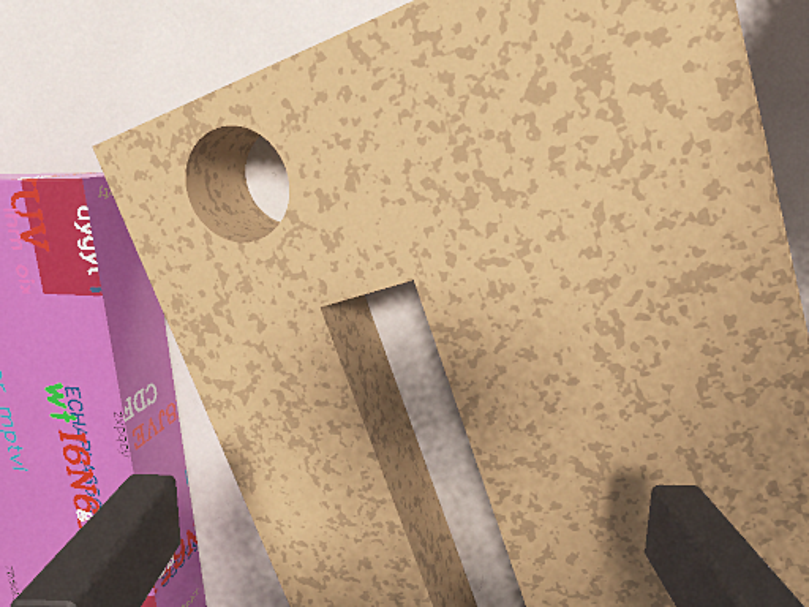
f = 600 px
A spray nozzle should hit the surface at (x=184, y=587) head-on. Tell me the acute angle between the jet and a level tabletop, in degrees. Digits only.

0

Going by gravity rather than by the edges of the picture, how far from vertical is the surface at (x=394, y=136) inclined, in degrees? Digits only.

90

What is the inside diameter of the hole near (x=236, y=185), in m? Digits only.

0.031

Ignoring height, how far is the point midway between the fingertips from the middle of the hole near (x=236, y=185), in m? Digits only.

0.085

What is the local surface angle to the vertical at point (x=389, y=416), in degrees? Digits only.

0

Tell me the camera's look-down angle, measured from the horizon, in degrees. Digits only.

68

